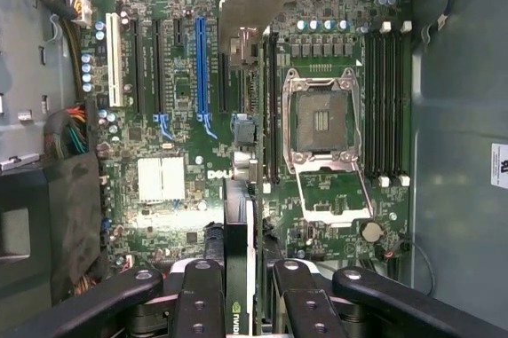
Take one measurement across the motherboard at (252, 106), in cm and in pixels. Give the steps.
True size ~ 30.4 cm
Edges: (97, 112), (409, 101)
Size in the image = sqrt((409 - 97)**2 + (112 - 101)**2) = 312 px
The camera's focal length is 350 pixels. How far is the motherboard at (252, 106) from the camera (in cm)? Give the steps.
Distance = focal length * true size / size in the image = 350 * 30.4 / 312 = 34.1 cm
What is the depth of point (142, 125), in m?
0.34
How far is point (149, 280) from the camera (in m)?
0.09
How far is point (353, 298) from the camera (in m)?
0.09
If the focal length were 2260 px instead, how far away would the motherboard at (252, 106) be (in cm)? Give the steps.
Distance = focal length * true size / size in the image = 2260 * 30.4 / 312 = 220.2 cm
